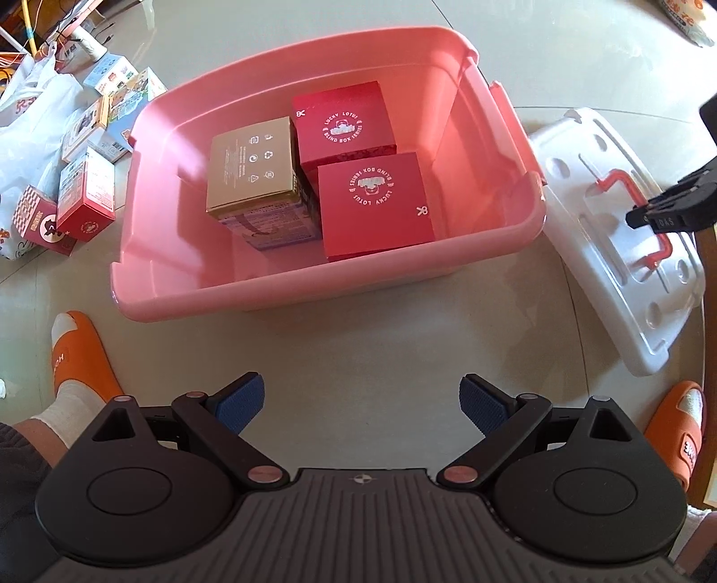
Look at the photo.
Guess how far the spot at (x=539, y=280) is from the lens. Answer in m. The spot at (x=539, y=280) sits about 0.310 metres away.
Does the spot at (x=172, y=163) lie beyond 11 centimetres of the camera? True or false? true
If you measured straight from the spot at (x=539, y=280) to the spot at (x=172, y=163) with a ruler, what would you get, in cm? The distance is about 37.6 centimetres.
